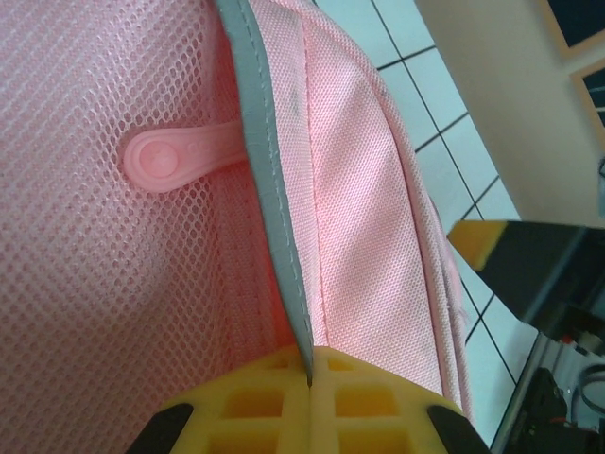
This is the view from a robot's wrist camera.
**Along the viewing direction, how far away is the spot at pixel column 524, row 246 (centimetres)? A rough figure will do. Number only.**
20

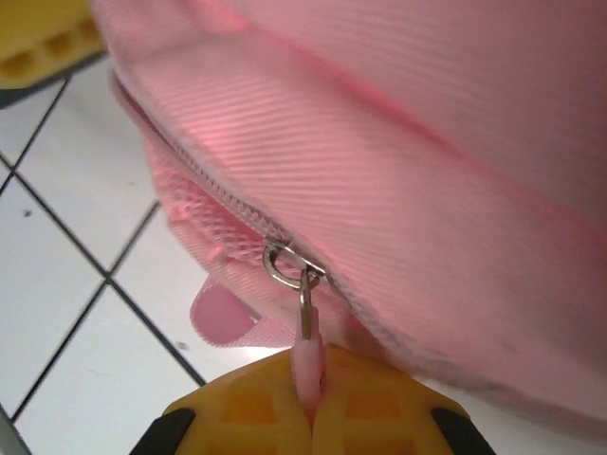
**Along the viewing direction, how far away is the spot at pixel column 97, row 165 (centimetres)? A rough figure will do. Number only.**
20

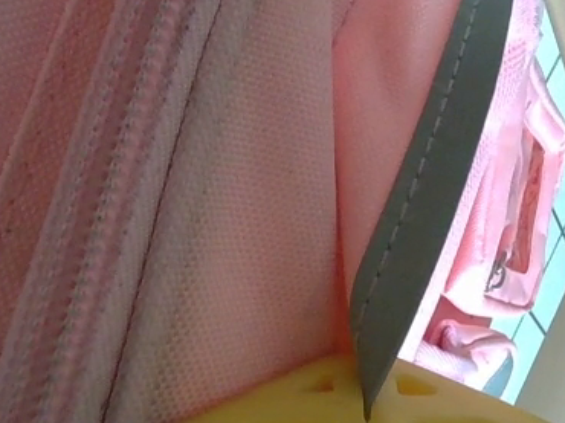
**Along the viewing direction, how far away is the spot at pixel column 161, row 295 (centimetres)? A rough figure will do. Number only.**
7

